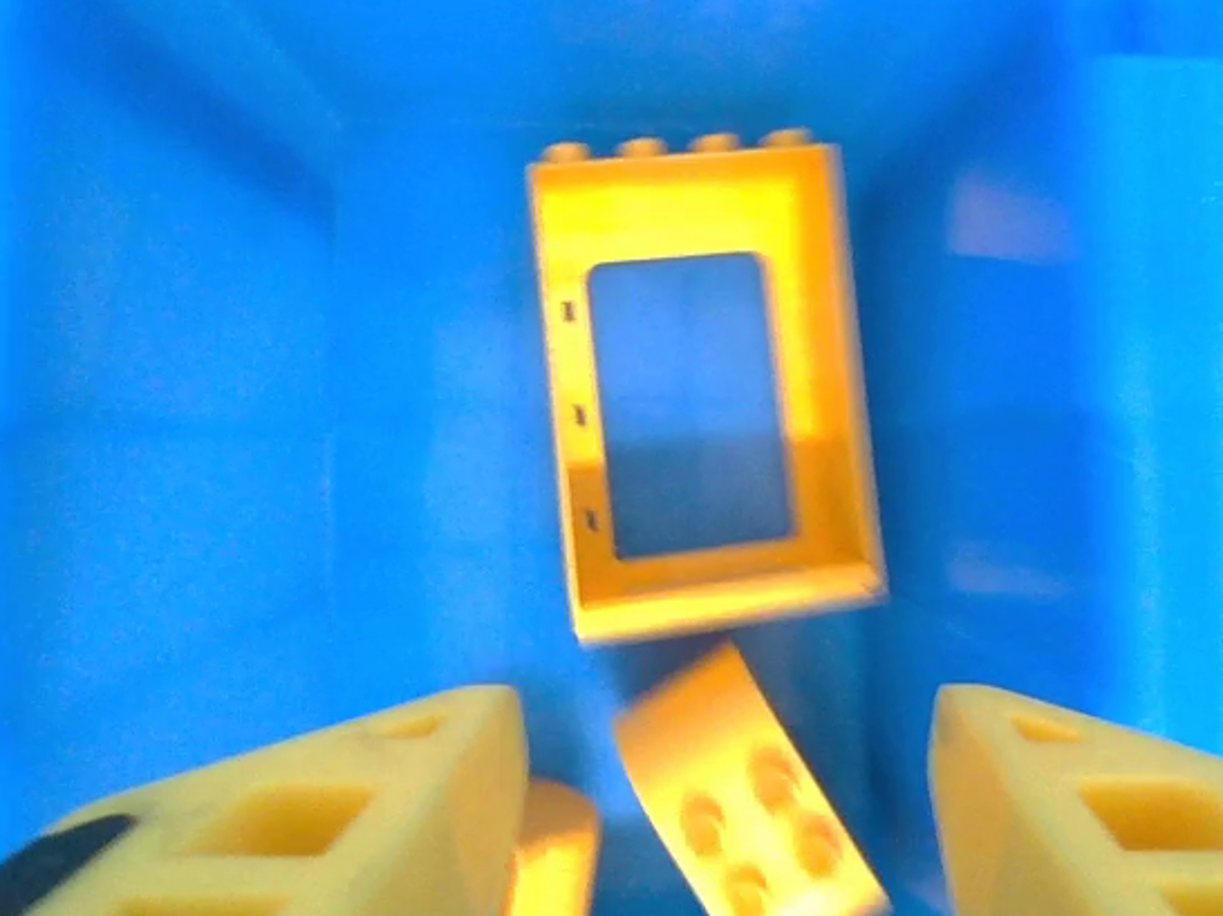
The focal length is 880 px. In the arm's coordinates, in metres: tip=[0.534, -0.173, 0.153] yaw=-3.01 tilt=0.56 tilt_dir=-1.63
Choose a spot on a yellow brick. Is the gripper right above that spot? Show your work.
Yellow brick: pixel (749, 829)
Where the gripper would land: (675, 619)
Offset right in the picture ≈ 0.014 m
Offset up in the picture ≈ -0.041 m
Picture right, in the arm's axes = (cos(yaw), sin(yaw)) = (cos(-3.01), sin(-3.01)) = (-0.991, -0.131)
Picture up, in the arm's axes = (-sin(yaw), cos(yaw)) = (0.131, -0.991)
Move = offset right * picture right + offset up * picture up = 0.014 * (-0.991, -0.131) + (-0.041) * (0.131, -0.991) = (-0.019, 0.039) m
Target = tip + move = (0.534, -0.173) + (-0.019, 0.039) = (0.515, -0.134) m
Distance to move = sqrt((-0.019)^2 + 0.039^2) = 0.043 m
Lined up (within 0.02 m)? 0.043 >= 0.02, so no
